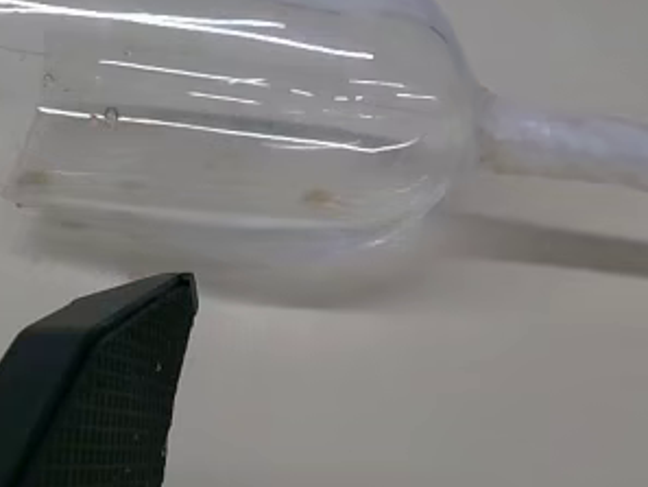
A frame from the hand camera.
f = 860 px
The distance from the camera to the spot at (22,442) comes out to 65 mm.
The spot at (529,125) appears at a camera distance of 204 mm.
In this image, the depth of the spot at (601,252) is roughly 232 mm.
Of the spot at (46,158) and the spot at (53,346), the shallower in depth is the spot at (53,346).
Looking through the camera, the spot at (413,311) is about 206 mm away.
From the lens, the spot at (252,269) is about 210 mm away.
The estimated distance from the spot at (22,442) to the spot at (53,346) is 12 mm.
